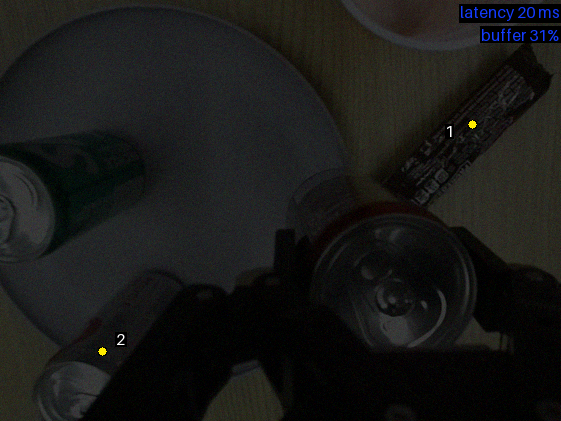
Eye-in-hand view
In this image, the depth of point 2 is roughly 0.228 meters.
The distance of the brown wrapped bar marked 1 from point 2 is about 0.242 meters.
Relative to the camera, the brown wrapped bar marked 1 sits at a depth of 0.252 meters.
